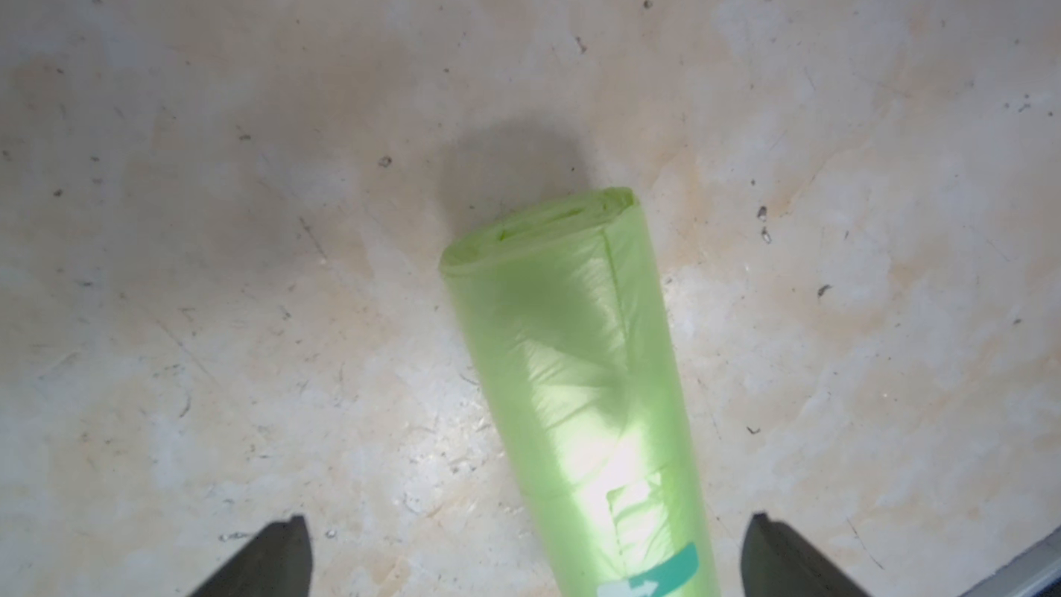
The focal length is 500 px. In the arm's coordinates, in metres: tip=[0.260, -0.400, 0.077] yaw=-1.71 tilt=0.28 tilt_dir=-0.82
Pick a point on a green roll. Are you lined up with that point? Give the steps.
Green roll: at (551, 278)
Where the gripper would land: (476, 376)
Gap right in the image ≈ 0.012 m
Gap up in the image ≈ 0.042 m
Image right, in the arm's axes = (cos(yaw), sin(yaw)) = (cos(-1.71), sin(-1.71)) = (-0.139, -0.990)
Image up, in the arm's axes = (-sin(yaw), cos(yaw)) = (0.990, -0.139)
Move = gap right × image right + gap up × image up = 0.012 × (-0.139, -0.990) + 0.042 × (0.990, -0.139) = (0.040, -0.018) m
New position = tip + move = (0.260, -0.400) + (0.040, -0.018) = (0.300, -0.418) m
Length of the move = √(0.040² + (-0.018)²) = 0.044 m
Lined up (within 0.02 m)? 0.044 ≥ 0.02, so no
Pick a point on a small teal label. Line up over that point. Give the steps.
Small teal label: at (651, 586)
Where the gripper would land: (476, 376)
Gap right in the image ≈ 0.040 m
Gap up in the image ≈ -0.037 m
Image right, in the arm's axes = (cos(yaw), sin(yaw)) = (cos(-1.71), sin(-1.71)) = (-0.139, -0.990)
Image up, in the arm's axes = (-sin(yaw), cos(yaw)) = (0.990, -0.139)
Move = gap right × image right + gap up × image up = 0.040 × (-0.139, -0.990) + (-0.037) × (0.990, -0.139) = (-0.042, -0.034) m
New position = tip + move = (0.260, -0.400) + (-0.042, -0.034) = (0.218, -0.434) m
Length of the move = √((-0.042)² + (-0.034)²) = 0.054 m
Lined up already (within 0.02 m)? 0.054 ≥ 0.02, so no
